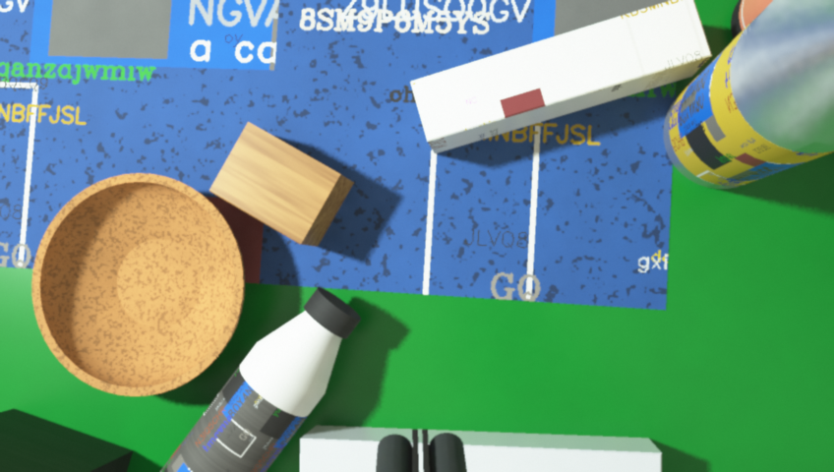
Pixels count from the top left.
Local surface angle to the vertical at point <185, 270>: 90 degrees
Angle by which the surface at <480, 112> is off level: 0 degrees
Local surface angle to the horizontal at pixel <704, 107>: 90 degrees
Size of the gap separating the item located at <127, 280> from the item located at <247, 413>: 13 mm
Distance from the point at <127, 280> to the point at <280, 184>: 122 mm
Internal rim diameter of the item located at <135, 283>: 116 mm
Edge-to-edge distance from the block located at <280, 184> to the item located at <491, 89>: 51 mm
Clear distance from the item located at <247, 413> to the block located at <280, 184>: 25 mm
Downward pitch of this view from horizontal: 83 degrees
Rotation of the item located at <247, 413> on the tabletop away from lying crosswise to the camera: 53 degrees
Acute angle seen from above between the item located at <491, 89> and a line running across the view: 16 degrees
